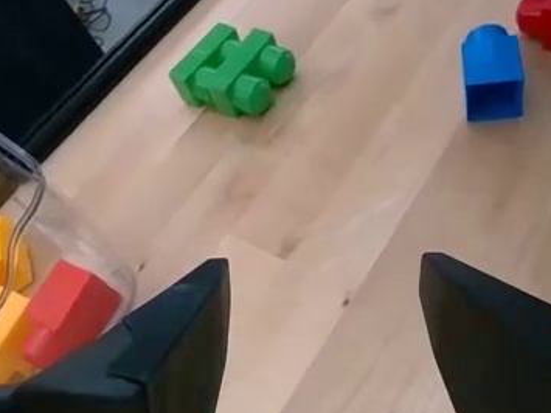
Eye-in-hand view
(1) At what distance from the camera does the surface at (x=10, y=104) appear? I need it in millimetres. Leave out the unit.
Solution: 1411
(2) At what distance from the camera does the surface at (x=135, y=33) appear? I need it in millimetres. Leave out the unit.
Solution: 469
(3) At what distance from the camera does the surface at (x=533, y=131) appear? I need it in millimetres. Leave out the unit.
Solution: 294
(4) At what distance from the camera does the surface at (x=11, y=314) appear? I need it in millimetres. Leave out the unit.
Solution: 294
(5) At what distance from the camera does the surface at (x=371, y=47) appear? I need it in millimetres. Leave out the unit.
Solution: 380
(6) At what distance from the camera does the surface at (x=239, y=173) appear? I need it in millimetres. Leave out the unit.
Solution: 351
